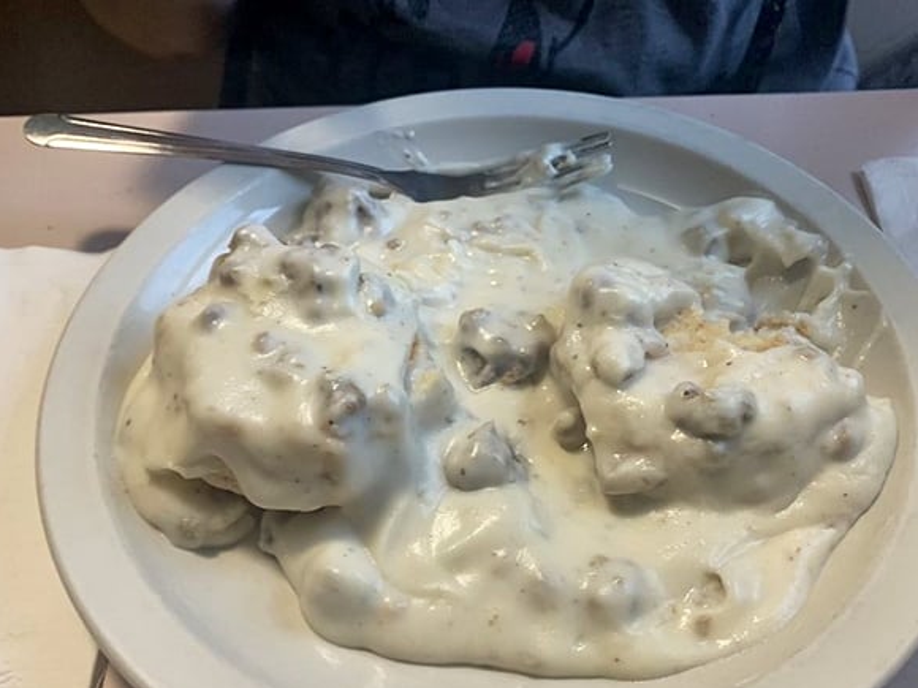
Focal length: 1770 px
How far does the metal fork @ column 399, row 181 sit from the fork handle @ column 179, row 147?
=> Around 0.070 m.
Along the viewing direction, how far away is the fork handle?
=> Around 0.555 m.
distance from camera to pixel column 532, row 336?
=> I'd estimate 0.512 m.
how far is it pixel column 719, row 106 to the white sausage gravy @ column 516, row 423
=> I get 0.192 m.
